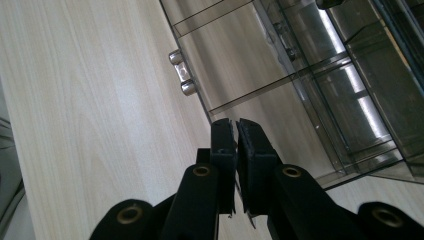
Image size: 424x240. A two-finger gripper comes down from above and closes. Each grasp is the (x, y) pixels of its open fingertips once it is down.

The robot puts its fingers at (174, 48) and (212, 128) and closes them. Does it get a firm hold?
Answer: Yes

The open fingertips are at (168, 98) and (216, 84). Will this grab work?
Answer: Yes

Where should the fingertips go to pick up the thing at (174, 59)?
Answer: [[173, 100], [211, 82]]

